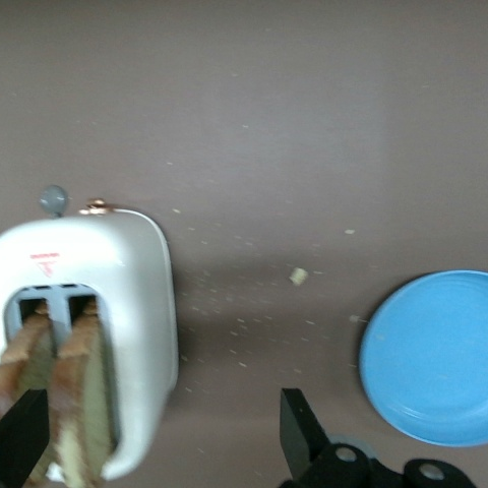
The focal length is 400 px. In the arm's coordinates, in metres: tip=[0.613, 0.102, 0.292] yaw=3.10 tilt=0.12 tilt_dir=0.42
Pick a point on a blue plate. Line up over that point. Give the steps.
Blue plate: pixel (446, 356)
Where the gripper would land: (209, 265)
Error right in the picture ≈ 0.267 m
Error up in the picture ≈ -0.102 m
Picture right, in the arm's axes = (cos(yaw), sin(yaw)) = (cos(3.10), sin(3.10)) = (-0.999, 0.042)
Picture up, in the arm's axes = (-sin(yaw), cos(yaw)) = (-0.042, -0.999)
Move = error right * picture right + error up * picture up = 0.267 * (-0.999, 0.042) + (-0.102) * (-0.042, -0.999) = (-0.262, 0.113) m
Target = tip + move = (0.613, 0.102) + (-0.262, 0.113) = (0.351, 0.215) m
Distance to move = sqrt((-0.262)^2 + 0.113^2) = 0.285 m
Lined up to begin with (within 0.02 m)? 0.285 >= 0.02, so no
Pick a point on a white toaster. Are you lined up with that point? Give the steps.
White toaster: pixel (136, 295)
Where the gripper would land: (209, 265)
Error right in the picture ≈ -0.048 m
Error up in the picture ≈ 0.004 m
Picture right, in the arm's axes = (cos(yaw), sin(yaw)) = (cos(3.10), sin(3.10)) = (-0.999, 0.042)
Picture up, in the arm's axes = (-sin(yaw), cos(yaw)) = (-0.042, -0.999)
Move = error right * picture right + error up * picture up = -0.048 * (-0.999, 0.042) + 0.004 * (-0.042, -0.999) = (0.048, -0.006) m
Target = tip + move = (0.613, 0.102) + (0.048, -0.006) = (0.661, 0.096) m
Distance to move = sqrt(0.048^2 + (-0.006)^2) = 0.048 m
Lined up (within 0.02 m)? 0.048 >= 0.02, so no
